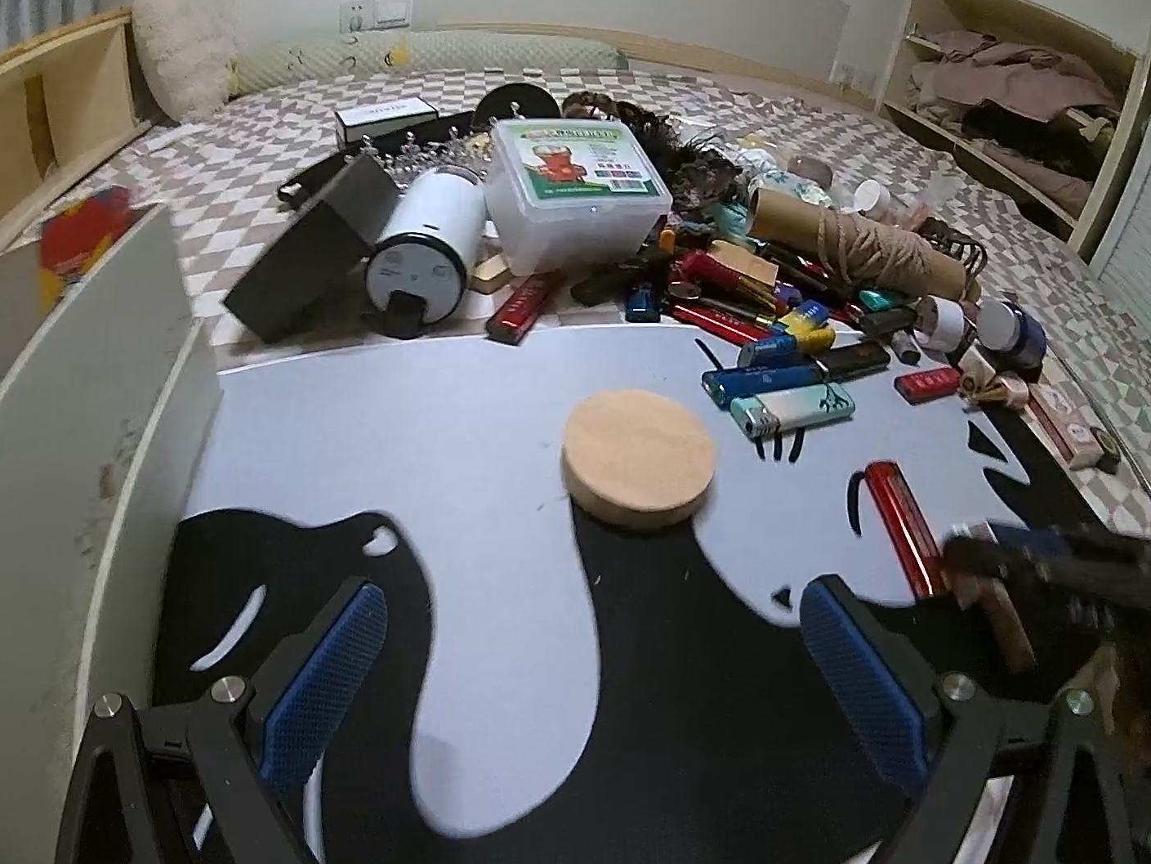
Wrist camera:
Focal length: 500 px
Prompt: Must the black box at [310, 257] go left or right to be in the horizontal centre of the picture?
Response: Right

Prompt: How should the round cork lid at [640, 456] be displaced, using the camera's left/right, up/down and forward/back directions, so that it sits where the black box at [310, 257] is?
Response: Left 17.4 centimetres, up 10.7 centimetres, forward 2.0 centimetres

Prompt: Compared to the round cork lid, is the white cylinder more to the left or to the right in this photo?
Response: Left

